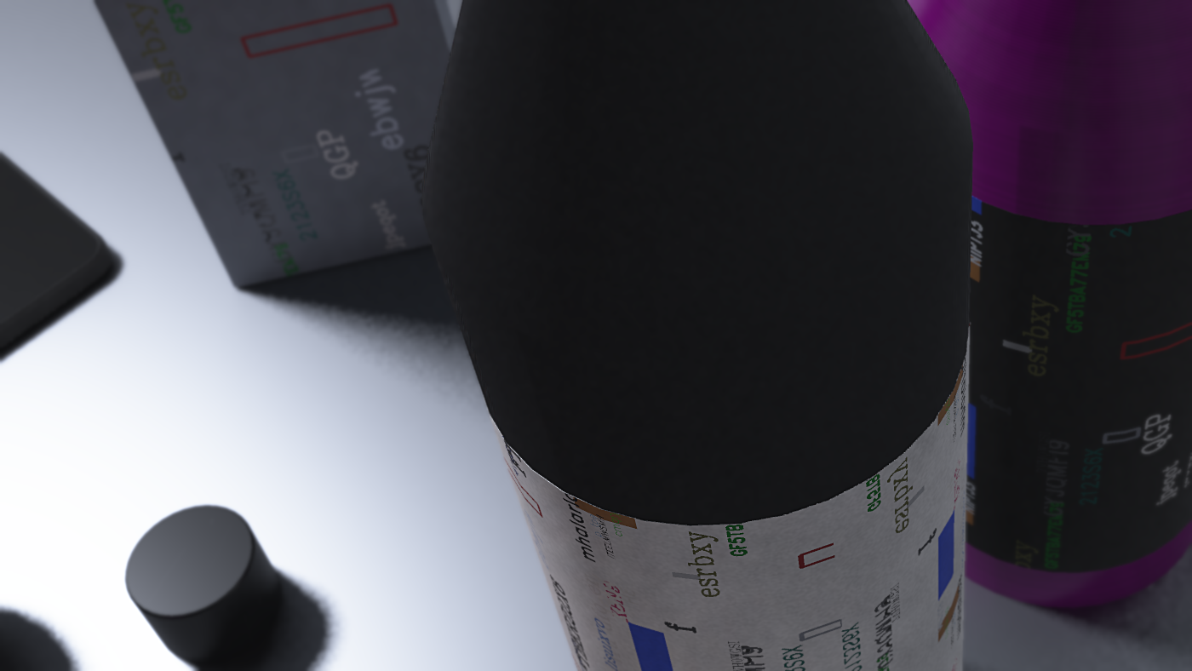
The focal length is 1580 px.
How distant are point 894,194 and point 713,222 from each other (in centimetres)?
2.4

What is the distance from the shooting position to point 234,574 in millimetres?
385

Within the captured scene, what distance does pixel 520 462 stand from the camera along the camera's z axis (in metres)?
0.235

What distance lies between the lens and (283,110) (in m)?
0.438

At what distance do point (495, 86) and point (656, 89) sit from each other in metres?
0.022

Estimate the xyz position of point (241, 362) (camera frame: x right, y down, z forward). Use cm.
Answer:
(-10.4, 0.8, 46.4)

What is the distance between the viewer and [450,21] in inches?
18.08

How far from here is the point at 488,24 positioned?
7.39 inches

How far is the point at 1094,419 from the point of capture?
0.315 meters

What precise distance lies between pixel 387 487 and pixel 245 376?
0.213 ft

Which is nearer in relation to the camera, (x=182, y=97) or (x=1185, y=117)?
(x=1185, y=117)

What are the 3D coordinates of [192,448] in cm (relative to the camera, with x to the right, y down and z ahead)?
(-11.4, 3.2, 44.5)

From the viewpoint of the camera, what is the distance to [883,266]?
194mm

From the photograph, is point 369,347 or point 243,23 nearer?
point 243,23

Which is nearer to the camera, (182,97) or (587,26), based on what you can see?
(587,26)

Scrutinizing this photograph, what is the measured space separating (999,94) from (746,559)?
0.094 metres

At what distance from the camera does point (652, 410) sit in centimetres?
20.2

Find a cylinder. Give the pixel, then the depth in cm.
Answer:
(203,583), 38.5 cm
